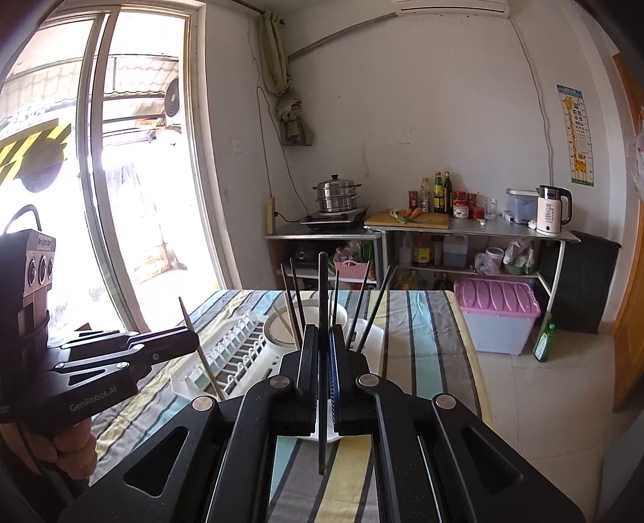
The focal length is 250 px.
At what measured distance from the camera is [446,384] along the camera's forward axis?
32.7 centimetres

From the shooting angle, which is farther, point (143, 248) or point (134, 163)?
point (143, 248)

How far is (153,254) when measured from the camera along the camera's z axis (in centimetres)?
304.4

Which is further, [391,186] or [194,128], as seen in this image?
[391,186]

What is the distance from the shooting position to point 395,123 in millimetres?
1318

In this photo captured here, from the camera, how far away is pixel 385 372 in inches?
15.09

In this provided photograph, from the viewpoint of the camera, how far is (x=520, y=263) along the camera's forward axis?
3.675ft

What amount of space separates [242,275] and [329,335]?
1363 millimetres

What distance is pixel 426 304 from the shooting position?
0.545 m

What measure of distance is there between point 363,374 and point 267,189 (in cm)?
153.1

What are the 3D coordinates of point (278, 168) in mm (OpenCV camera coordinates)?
(-275, -675, 1541)

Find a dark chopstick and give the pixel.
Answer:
(323, 290)

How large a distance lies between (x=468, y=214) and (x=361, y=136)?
33.13 inches

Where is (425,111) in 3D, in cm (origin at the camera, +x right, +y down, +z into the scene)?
(65.1, -98.0, 119.8)

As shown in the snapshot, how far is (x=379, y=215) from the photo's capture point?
4.430 ft

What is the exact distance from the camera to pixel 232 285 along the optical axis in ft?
4.629

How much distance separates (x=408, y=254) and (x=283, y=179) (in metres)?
0.955

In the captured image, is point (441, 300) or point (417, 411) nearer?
point (417, 411)
